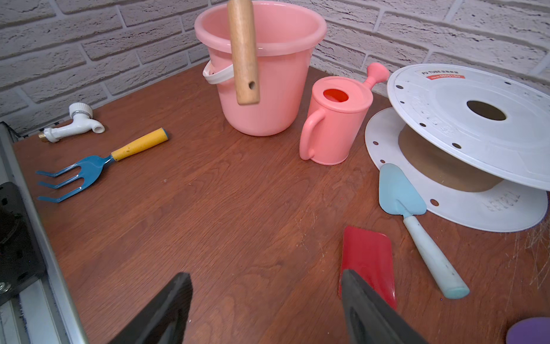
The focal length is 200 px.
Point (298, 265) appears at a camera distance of 27.4 cm.
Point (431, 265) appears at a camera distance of 26.1 cm.
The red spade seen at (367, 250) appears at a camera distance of 27.7 cm.
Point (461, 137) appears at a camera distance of 29.0 cm.
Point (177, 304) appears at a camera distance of 8.1 cm.
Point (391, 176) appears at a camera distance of 35.1 cm.
